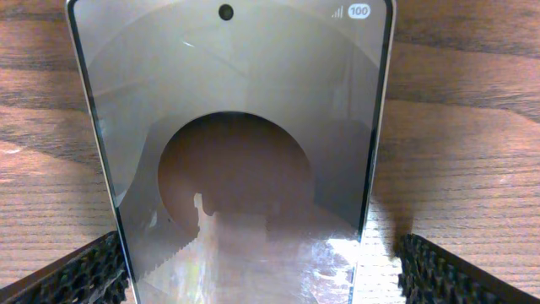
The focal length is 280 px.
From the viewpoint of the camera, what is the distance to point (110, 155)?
0.249 feet

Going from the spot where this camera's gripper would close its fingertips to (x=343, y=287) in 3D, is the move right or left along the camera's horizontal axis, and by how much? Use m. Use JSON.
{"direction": "right", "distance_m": 0.025}

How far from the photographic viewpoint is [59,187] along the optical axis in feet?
0.295

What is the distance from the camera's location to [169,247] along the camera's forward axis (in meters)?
0.087

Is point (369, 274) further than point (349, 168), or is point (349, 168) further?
point (369, 274)

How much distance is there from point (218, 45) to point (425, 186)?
0.251ft

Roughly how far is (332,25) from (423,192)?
62 mm

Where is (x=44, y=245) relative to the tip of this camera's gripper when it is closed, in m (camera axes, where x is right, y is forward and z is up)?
(-0.082, 0.003, 0.000)

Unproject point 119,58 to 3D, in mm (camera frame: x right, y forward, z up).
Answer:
(-37, 66, 23)

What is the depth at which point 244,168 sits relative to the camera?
0.077 metres

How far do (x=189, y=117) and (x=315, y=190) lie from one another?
0.040m

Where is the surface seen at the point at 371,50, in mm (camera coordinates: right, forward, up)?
(24, 64, 24)

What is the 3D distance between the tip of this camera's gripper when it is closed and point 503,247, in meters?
0.084

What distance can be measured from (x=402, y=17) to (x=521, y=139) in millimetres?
54

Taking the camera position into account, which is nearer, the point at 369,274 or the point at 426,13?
the point at 426,13

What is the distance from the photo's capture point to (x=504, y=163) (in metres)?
0.086

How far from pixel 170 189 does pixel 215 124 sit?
0.080 ft

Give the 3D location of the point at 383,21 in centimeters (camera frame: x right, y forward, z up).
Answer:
(2.5, 6.2, 3.0)

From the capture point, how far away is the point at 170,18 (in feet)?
0.206

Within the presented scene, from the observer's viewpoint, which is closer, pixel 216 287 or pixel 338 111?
pixel 338 111

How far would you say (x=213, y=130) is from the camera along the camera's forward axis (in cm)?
7.3

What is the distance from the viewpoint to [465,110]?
80 millimetres

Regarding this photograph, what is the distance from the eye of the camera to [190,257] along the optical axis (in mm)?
88
